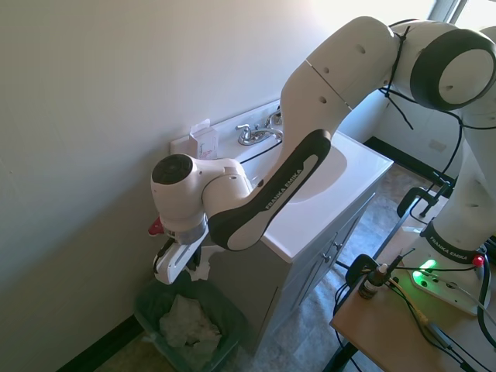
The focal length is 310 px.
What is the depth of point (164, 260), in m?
0.593
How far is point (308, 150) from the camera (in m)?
0.453
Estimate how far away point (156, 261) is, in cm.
57.8
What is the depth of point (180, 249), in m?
0.615
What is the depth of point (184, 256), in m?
0.648
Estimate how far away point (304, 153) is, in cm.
45.3
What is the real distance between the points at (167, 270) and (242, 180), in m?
0.233
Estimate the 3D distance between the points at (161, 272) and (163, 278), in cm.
2.1
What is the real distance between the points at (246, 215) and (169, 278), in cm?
24.6
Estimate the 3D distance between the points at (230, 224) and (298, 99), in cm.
21.9
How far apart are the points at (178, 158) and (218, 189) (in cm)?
8.7
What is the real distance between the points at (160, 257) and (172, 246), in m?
0.036
